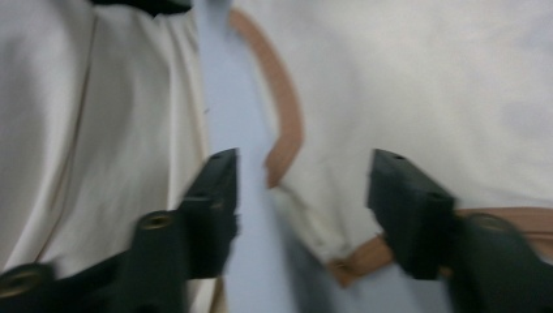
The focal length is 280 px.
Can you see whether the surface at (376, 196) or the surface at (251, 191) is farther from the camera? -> surface at (251, 191)
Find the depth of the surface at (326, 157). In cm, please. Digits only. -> 15.2
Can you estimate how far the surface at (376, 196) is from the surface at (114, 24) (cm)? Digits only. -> 26.0
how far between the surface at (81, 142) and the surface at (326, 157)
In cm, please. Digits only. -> 13.5
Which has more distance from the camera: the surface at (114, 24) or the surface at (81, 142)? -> surface at (114, 24)
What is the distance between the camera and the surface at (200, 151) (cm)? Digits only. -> 19.8
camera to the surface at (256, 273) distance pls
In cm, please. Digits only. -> 13.7
